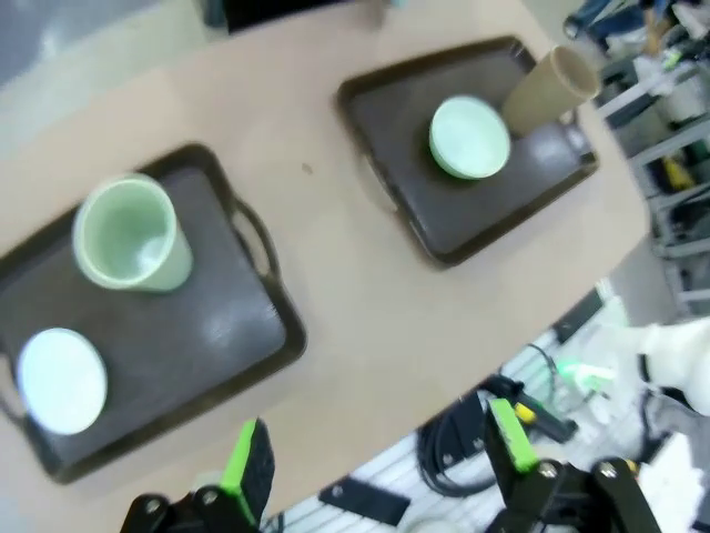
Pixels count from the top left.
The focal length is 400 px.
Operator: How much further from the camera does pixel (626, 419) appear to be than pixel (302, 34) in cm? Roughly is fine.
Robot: 20
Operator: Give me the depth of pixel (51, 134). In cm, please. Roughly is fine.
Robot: 40
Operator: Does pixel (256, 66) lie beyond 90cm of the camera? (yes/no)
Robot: no
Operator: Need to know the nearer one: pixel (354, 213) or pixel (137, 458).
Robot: pixel (137, 458)
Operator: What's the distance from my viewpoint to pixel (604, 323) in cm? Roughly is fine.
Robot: 67
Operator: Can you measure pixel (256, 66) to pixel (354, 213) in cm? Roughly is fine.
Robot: 25
